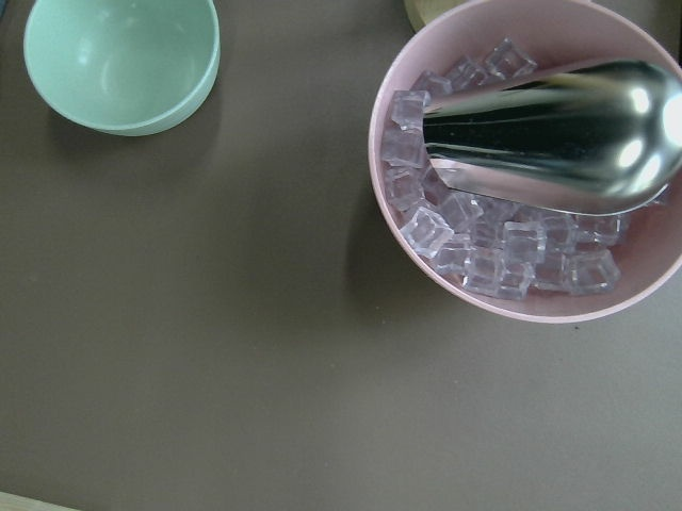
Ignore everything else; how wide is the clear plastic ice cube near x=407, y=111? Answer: The clear plastic ice cube near x=407, y=111 is roughly 1.9 cm across.
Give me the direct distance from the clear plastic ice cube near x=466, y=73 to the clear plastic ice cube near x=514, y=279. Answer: As the crow flies, the clear plastic ice cube near x=466, y=73 to the clear plastic ice cube near x=514, y=279 is 14.1 cm.
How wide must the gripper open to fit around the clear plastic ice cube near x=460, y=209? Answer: Width-wise, the clear plastic ice cube near x=460, y=209 comes in at 2.5 cm.
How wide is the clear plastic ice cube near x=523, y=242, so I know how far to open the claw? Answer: Edge to edge, the clear plastic ice cube near x=523, y=242 spans 2.6 cm.
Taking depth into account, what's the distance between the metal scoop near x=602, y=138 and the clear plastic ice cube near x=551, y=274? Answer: distance from the metal scoop near x=602, y=138 to the clear plastic ice cube near x=551, y=274 is roughly 8.8 cm
